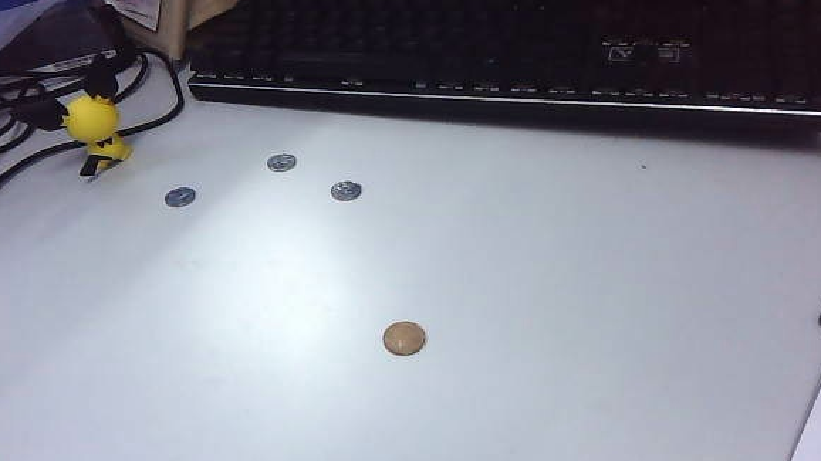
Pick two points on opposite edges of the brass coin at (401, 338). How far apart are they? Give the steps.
True size: about 2.0 cm
Edges: (382, 338), (425, 338)
Size in the image = 425 - 382 = 43 px
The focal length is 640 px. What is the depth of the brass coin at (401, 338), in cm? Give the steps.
Depth = focal length * true size / size in the image = 640 * 2.0 / 43 = 29.8 cm
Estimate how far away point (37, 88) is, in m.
0.519
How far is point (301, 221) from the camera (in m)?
0.377
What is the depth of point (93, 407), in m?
0.295
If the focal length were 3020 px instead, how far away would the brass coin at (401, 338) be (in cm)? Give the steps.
Depth = focal length * true size / size in the image = 3020 * 2.0 / 43 = 140.5 cm
